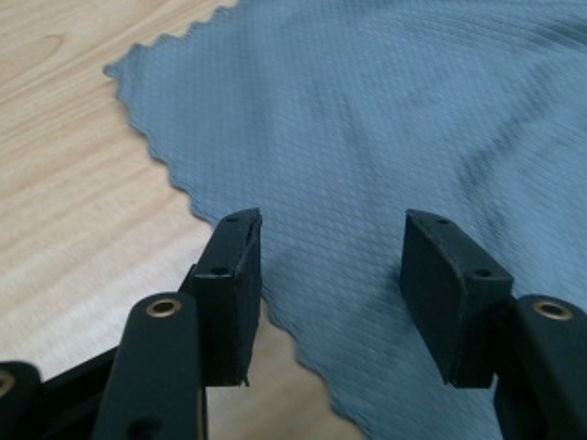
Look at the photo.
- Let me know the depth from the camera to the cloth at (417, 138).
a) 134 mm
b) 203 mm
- a) 134 mm
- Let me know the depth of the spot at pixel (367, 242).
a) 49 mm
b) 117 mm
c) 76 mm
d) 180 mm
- b) 117 mm
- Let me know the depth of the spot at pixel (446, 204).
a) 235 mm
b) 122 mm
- b) 122 mm
